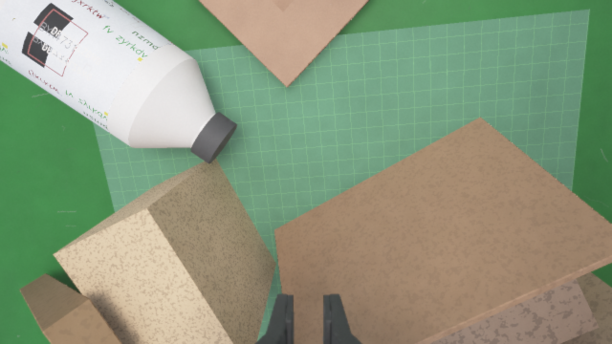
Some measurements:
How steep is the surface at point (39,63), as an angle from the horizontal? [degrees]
20 degrees

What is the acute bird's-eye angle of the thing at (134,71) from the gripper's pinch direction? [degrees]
36 degrees

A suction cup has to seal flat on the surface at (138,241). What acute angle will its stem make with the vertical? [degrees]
0 degrees

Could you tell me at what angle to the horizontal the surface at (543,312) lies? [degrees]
0 degrees

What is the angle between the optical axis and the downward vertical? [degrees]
15 degrees

